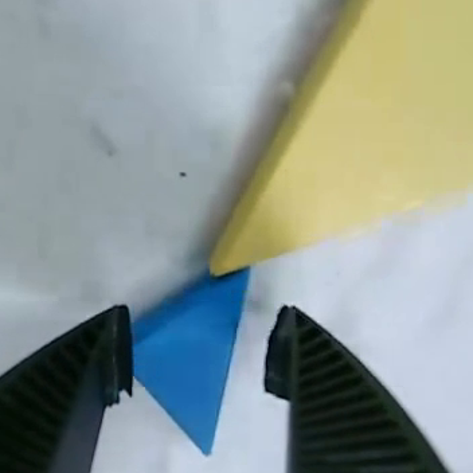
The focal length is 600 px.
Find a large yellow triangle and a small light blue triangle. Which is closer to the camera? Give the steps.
Large yellow triangle: pixel (414, 90), depth ≈ 9.6 cm
Small light blue triangle: pixel (188, 352), depth ≈ 11.9 cm
Comparison: 9.6 < 11.9
Answer: large yellow triangle
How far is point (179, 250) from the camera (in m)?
0.12
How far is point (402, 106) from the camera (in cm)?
9.7
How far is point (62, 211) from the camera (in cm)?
11.5
